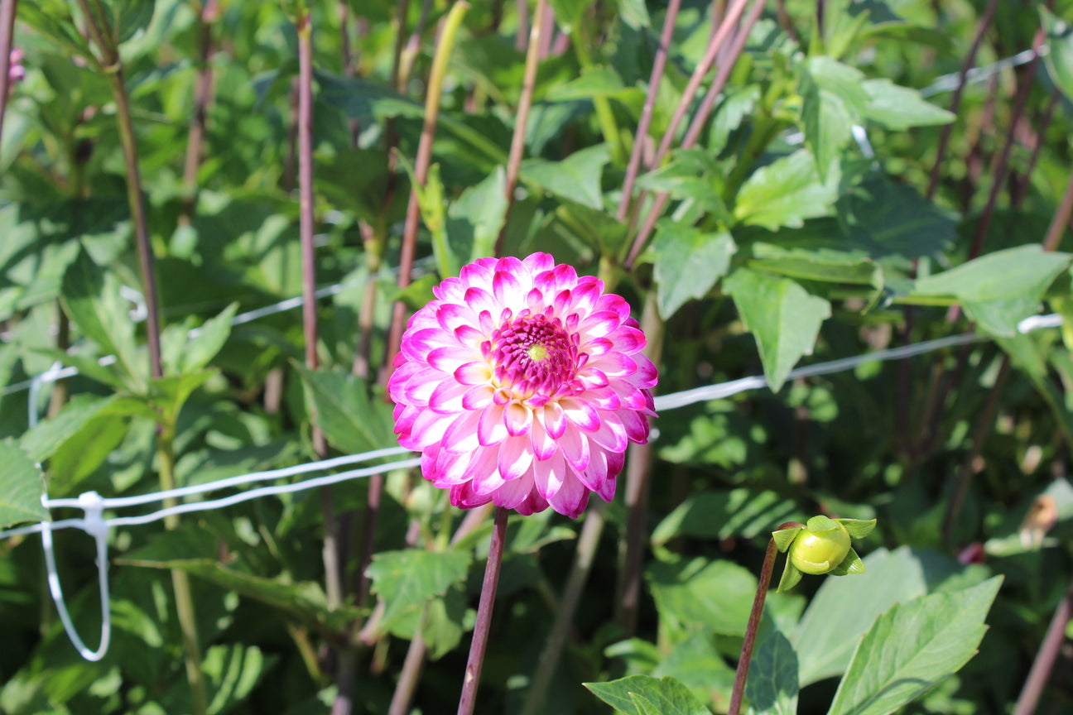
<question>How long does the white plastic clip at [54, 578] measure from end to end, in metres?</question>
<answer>~0.070 m</answer>
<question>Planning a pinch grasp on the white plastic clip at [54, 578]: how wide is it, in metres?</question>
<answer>~0.025 m</answer>
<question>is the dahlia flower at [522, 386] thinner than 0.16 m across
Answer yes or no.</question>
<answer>yes</answer>
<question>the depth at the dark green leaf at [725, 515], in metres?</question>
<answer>~0.651 m</answer>
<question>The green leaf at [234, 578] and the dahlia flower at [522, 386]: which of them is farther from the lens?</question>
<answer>the green leaf</answer>
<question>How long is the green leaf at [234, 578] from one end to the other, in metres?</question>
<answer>~0.094 m</answer>
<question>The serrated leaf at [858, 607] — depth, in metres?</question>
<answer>~0.613 m</answer>
